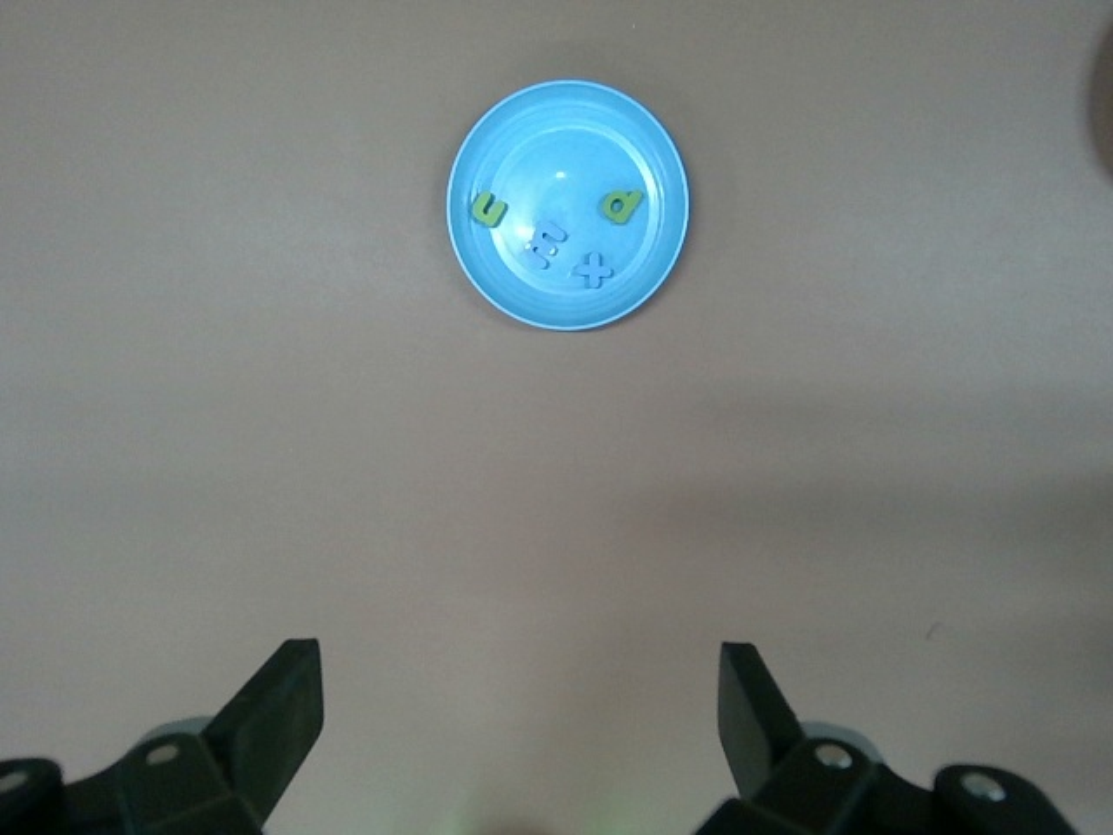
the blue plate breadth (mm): 198
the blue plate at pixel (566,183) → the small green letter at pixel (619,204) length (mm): 49
